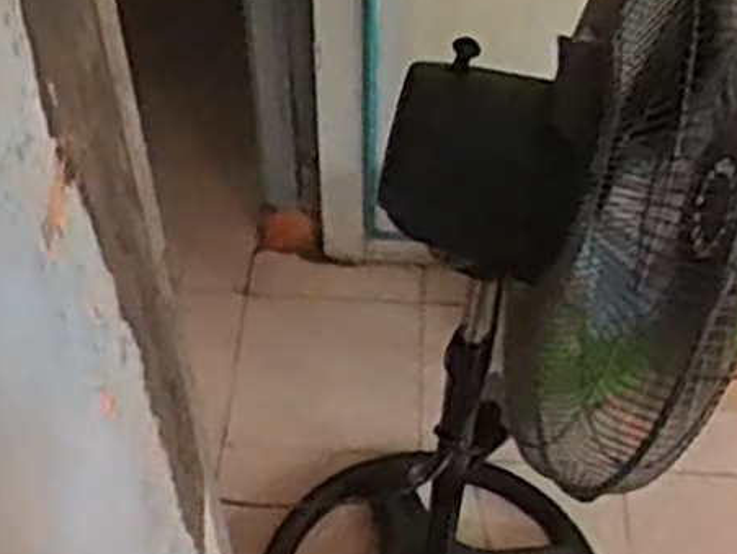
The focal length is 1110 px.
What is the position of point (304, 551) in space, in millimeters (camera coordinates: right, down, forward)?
(-93, 397, 1596)

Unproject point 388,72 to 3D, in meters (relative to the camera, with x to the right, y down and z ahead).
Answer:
(0.029, -0.317, 1.734)

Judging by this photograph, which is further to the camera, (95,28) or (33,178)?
(95,28)

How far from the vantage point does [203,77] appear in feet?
5.825

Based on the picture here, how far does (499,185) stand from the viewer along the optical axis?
36.22 inches

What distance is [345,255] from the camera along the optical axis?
6.380 feet

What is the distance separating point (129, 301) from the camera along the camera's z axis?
25.72 inches

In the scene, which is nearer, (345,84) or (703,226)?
(703,226)

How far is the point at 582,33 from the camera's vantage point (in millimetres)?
943

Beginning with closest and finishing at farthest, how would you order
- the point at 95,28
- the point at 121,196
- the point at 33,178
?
the point at 33,178 → the point at 95,28 → the point at 121,196

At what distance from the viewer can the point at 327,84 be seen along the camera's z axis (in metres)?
1.746

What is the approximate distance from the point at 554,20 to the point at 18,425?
132.9 cm

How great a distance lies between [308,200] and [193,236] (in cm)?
20.7

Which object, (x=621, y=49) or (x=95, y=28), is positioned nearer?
(x=95, y=28)

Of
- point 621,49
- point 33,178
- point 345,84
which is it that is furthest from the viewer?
point 345,84

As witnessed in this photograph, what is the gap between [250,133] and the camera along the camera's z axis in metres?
1.829

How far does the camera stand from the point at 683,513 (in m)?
1.619

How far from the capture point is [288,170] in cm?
186.0

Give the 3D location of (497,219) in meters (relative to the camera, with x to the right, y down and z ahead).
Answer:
(0.107, -0.047, 0.932)

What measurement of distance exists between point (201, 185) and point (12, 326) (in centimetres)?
141.9

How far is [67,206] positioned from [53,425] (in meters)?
0.107

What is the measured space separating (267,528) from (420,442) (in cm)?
35.9

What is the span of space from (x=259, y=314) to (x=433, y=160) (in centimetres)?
101.6
